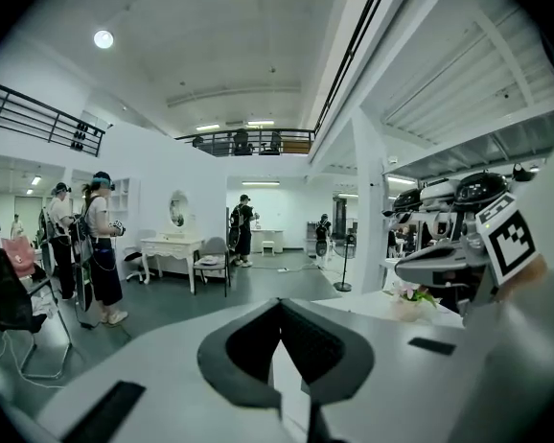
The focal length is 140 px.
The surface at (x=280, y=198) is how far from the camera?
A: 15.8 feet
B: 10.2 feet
A
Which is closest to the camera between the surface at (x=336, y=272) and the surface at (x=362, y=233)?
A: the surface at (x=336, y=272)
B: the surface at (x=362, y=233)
B
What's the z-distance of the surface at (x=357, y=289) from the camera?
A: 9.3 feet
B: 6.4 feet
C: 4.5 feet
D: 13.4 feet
C
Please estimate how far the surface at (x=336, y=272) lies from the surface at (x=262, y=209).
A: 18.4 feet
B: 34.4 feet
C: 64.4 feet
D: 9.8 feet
D
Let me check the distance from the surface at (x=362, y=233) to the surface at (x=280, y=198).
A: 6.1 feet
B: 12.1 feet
B
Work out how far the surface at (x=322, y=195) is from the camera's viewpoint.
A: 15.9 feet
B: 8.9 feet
A
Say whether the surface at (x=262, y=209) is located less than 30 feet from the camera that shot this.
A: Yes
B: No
A
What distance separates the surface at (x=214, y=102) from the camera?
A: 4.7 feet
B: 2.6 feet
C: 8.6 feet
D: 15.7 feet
D
